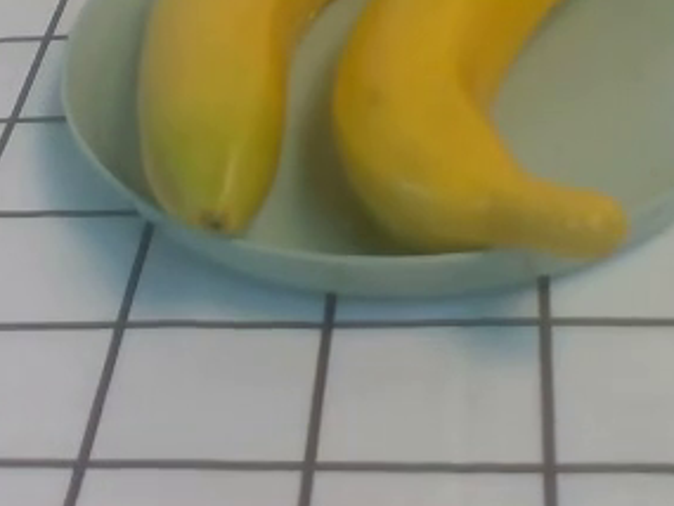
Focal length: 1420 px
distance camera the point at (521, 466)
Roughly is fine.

11 in

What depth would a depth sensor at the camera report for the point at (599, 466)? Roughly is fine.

11 in

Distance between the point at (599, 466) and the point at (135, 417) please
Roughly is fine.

4 in

